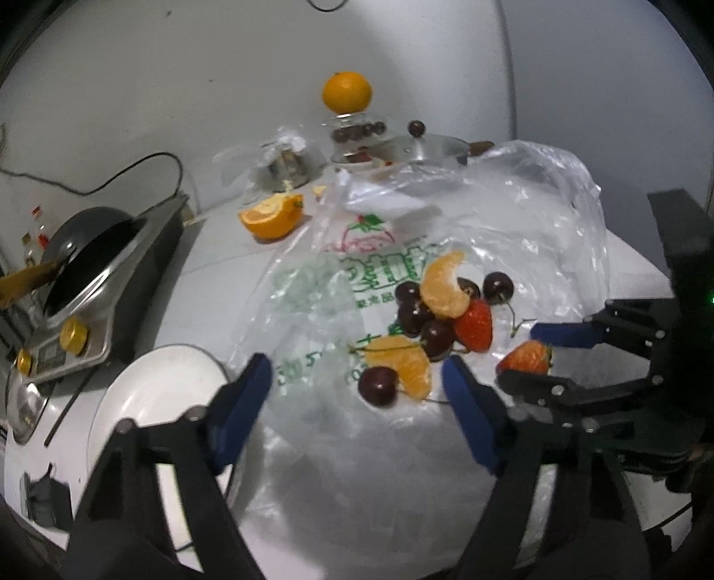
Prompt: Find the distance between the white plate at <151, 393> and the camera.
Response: 0.19 meters

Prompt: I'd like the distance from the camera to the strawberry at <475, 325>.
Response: 0.18 meters

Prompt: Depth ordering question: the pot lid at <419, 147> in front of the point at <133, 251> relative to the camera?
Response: No

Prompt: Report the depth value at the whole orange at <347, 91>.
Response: 0.40 meters

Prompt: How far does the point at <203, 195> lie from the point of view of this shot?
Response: 0.56 meters

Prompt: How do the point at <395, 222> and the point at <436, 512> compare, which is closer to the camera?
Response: The point at <436, 512>

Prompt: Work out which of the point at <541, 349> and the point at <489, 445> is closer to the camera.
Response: The point at <489, 445>

